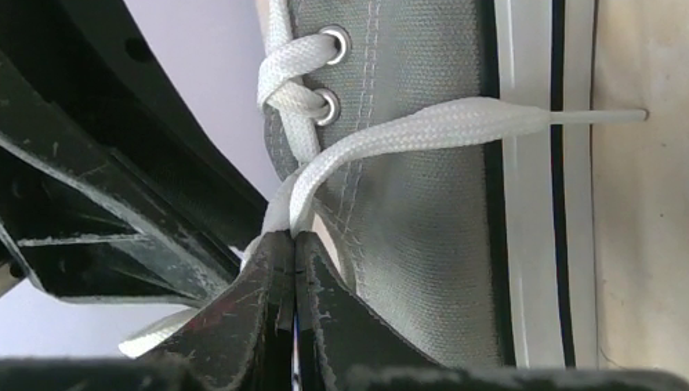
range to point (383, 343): 81 mm.
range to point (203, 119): 779 mm.
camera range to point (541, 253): 139 mm.
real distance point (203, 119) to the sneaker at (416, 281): 672 mm.
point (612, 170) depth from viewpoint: 133 mm.
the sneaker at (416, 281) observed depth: 150 mm.
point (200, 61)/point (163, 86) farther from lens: Point (200, 61).
